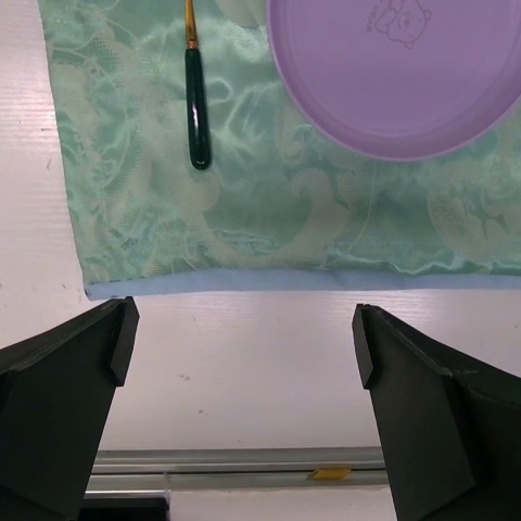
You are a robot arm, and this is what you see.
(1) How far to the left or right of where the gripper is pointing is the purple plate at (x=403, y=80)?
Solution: 11 centimetres to the right
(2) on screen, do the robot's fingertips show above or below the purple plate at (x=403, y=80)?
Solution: below
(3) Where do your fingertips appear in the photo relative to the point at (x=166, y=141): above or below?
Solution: below
